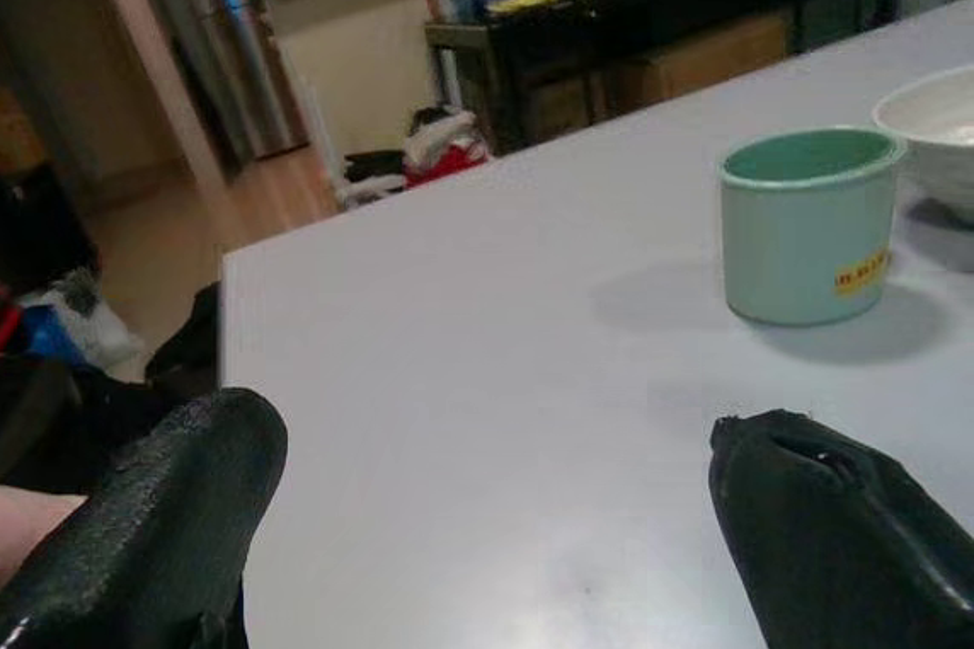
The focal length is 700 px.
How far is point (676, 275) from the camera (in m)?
0.44
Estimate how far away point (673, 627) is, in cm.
24.6
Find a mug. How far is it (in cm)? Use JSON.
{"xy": [807, 225], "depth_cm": 33.0}
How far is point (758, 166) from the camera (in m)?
0.38
